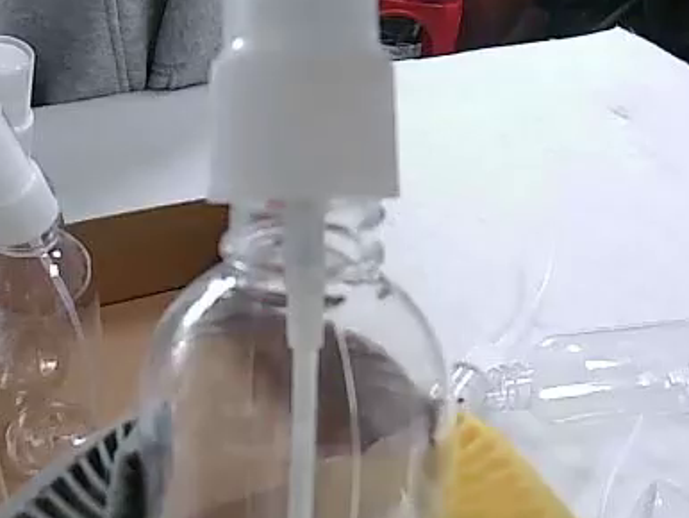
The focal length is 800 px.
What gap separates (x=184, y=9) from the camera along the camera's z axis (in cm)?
50.8

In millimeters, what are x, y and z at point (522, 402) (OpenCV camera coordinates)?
(79, 65, 373)

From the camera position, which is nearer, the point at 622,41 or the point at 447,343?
the point at 447,343

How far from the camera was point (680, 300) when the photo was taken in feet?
1.47

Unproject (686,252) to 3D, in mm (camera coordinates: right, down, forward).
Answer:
(194, -4, 485)

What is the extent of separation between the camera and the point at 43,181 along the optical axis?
9.58 inches

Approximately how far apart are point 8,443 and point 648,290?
0.33 meters

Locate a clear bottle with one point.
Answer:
(293, 418)

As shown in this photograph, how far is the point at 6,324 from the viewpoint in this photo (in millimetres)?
265

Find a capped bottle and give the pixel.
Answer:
(34, 318)

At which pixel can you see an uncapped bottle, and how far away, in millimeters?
(614, 372), 397 millimeters

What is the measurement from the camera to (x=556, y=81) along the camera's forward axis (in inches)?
26.20

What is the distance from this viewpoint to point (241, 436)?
98mm

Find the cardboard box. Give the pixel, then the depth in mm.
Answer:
(170, 234), 371 mm

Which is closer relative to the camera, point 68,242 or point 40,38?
point 68,242

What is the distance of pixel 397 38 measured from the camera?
5.913 ft

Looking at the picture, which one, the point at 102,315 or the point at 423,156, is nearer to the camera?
the point at 102,315

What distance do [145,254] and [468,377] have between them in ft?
0.53

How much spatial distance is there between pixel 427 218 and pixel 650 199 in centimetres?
14.9

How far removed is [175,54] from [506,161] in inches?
9.12

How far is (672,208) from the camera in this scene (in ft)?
1.72
